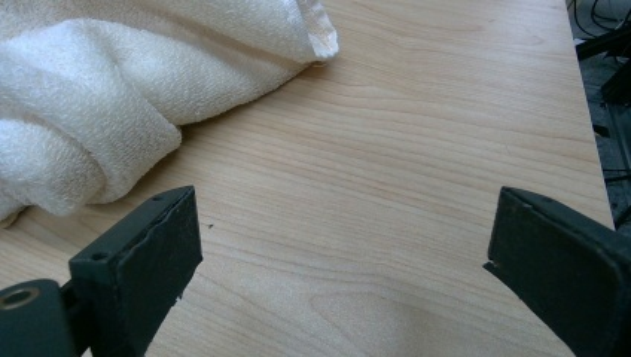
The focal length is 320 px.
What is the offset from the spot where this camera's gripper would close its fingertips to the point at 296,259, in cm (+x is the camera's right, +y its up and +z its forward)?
(-1.6, -2.6, 1.9)

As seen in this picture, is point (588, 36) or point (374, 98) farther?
point (588, 36)

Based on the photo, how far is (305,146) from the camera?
0.166m

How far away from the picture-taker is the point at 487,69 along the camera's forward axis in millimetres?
206

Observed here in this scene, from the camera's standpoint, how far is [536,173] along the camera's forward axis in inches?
6.24

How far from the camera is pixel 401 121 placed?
0.178 m

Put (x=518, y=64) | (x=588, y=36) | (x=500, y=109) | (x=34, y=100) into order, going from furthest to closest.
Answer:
(x=588, y=36)
(x=518, y=64)
(x=500, y=109)
(x=34, y=100)

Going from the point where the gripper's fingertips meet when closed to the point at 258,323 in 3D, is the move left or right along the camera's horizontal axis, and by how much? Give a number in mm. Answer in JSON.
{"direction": "left", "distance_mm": 29}

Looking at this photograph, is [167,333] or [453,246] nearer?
[167,333]

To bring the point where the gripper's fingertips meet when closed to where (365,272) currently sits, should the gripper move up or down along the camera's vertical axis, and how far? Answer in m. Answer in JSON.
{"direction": "down", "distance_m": 0.031}

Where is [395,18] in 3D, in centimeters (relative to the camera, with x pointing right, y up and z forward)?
(5.9, 11.8, 23.8)

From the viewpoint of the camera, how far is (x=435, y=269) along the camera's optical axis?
0.130 m

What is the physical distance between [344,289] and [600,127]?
1.253 m

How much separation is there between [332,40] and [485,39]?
115 millimetres

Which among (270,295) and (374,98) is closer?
(270,295)

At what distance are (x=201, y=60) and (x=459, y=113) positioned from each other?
0.140 m

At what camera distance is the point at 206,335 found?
0.115 m

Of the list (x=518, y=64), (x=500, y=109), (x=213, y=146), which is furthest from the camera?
(x=518, y=64)

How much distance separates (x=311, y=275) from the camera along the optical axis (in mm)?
127

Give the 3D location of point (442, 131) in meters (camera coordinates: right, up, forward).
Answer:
(0.069, 0.025, 0.174)

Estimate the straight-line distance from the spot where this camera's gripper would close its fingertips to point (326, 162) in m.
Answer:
0.050

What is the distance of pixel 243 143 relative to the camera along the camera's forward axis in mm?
166

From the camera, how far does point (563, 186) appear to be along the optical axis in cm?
15.4

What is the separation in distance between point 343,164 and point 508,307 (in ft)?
0.295

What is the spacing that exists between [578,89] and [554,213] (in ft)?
0.588

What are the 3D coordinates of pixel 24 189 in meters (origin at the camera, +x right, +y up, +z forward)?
(-0.108, -0.004, 0.120)

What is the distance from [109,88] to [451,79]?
0.182 m
